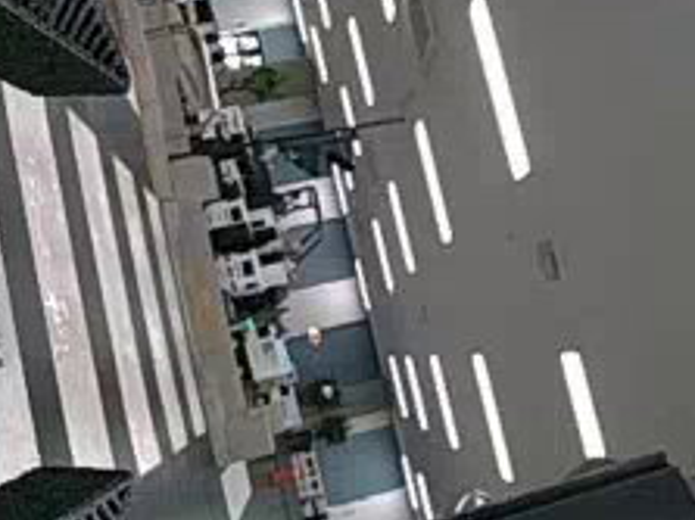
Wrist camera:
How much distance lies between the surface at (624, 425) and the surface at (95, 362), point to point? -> roughly 2.88 meters
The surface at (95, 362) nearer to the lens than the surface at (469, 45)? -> yes
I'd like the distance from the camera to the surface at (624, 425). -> roughly 3.68 meters
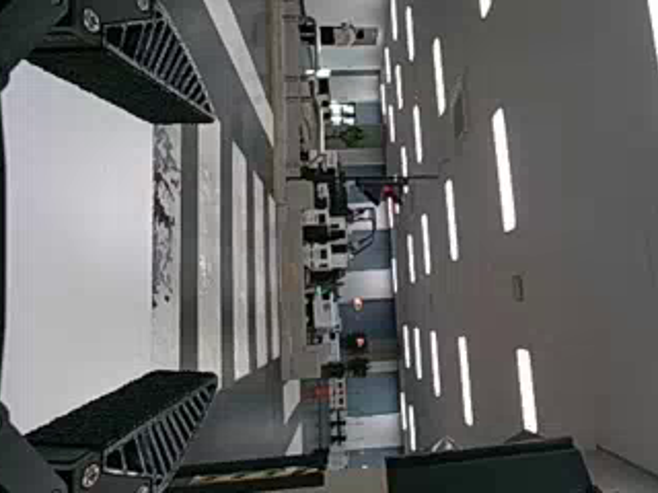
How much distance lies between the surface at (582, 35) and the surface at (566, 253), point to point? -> roughly 1.53 meters
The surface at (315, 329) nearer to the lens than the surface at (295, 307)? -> no
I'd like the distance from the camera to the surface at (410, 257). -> roughly 11.13 meters
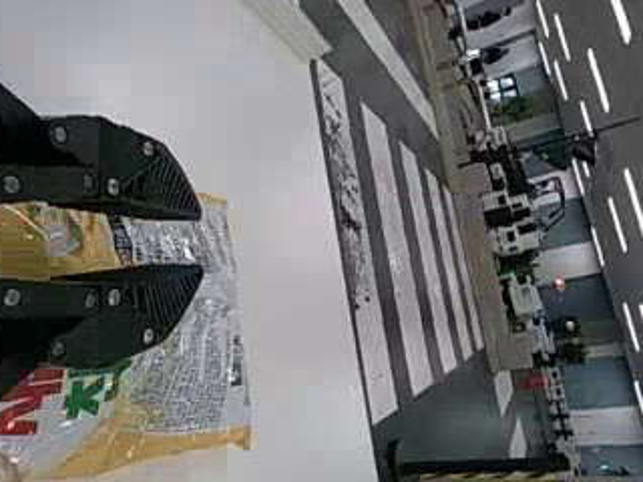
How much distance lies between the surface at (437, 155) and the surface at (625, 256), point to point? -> roughly 5.96 meters
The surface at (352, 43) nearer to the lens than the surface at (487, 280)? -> yes
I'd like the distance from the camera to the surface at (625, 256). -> roughly 9.00 meters
